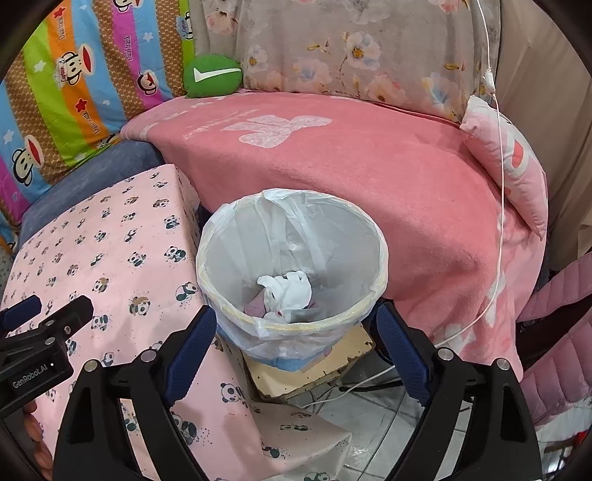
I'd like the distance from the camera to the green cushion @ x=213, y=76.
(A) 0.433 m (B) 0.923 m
B
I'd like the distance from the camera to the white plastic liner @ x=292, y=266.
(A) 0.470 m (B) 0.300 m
A
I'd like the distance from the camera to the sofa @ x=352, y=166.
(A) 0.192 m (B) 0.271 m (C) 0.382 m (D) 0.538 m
C
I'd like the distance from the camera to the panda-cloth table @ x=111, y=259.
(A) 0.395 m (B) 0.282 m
B
